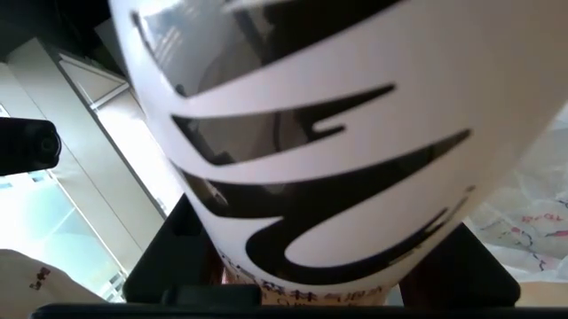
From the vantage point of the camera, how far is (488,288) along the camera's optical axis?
68 mm

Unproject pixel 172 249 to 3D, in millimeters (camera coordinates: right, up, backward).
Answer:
(-29, -24, -77)

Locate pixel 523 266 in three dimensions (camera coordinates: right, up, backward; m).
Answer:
(0.267, -0.119, -0.316)

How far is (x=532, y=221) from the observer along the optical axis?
36.3 centimetres

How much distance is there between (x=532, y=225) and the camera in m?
0.359

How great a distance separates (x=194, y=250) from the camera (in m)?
0.077

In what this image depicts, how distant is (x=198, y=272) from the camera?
0.071 m

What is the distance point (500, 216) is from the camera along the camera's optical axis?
40.1cm

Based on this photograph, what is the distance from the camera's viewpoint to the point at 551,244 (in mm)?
320

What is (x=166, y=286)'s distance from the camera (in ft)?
0.221

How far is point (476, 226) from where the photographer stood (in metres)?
0.410
